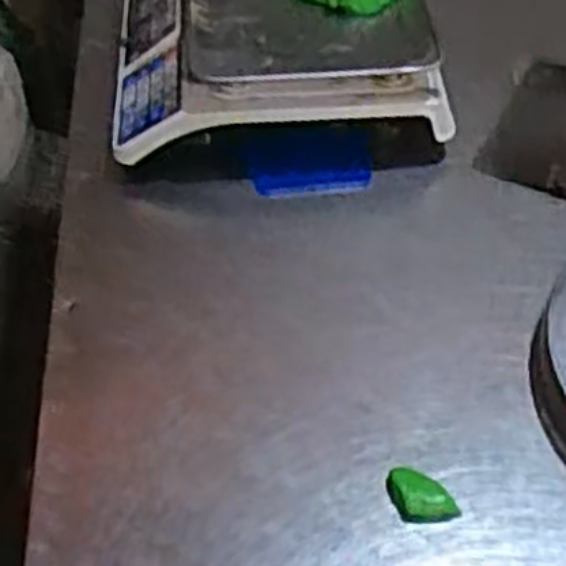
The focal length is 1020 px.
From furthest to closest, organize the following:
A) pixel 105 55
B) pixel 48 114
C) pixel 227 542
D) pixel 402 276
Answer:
pixel 48 114 → pixel 105 55 → pixel 402 276 → pixel 227 542

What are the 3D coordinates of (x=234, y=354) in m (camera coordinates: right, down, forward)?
(-0.041, 0.060, 0.865)

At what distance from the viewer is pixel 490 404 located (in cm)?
82.6

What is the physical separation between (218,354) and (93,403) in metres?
0.113

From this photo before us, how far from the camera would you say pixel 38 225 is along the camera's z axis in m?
1.962

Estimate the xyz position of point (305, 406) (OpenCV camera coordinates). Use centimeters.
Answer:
(1.8, 9.8, 82.7)

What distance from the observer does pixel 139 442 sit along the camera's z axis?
807 mm

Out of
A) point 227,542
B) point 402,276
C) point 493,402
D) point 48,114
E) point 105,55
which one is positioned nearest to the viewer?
point 227,542

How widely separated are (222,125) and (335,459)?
351 millimetres

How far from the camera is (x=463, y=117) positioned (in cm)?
103.0

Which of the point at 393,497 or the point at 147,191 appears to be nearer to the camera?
the point at 393,497

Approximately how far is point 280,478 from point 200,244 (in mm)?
269

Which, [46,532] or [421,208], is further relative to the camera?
[421,208]

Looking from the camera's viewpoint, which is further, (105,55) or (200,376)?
(105,55)

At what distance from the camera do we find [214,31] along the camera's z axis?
1.014 meters

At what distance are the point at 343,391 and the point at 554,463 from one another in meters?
0.169

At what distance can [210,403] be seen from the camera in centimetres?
83.4

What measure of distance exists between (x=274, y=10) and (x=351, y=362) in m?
0.397

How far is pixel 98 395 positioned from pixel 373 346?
233mm

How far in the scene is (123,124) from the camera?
3.248ft

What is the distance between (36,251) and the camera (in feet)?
6.417

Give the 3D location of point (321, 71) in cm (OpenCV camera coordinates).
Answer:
(3.6, -19.7, 94.2)

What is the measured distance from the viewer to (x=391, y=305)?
0.893m
